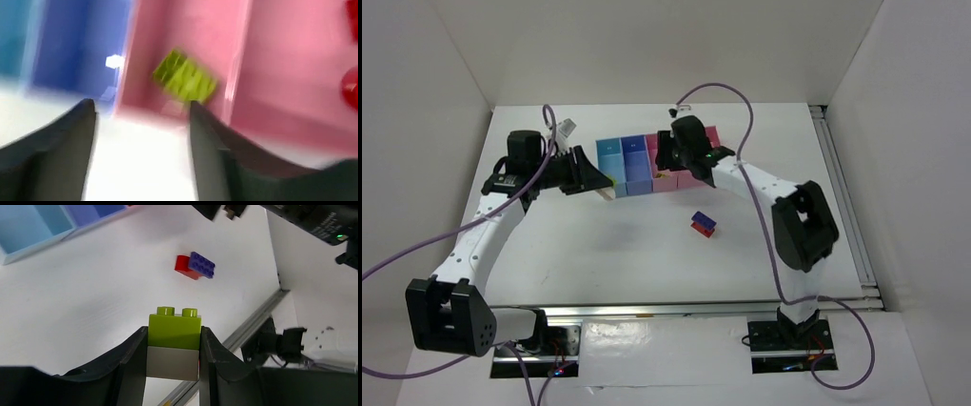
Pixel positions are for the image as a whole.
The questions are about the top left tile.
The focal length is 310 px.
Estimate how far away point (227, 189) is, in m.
0.086
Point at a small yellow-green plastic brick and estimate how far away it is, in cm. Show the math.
Position in the image: (183, 77)
Opposite edges: (160, 61), (209, 98)
Size in the image = √((209 − 160)² + (98 − 61)²) = 61 px
Actual size ≈ 4.9 cm
Depth = focal length × actual size / size in the image = 310 × 4.9 / 61 = 24.9 cm
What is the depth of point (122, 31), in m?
0.287
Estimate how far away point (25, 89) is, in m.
0.232
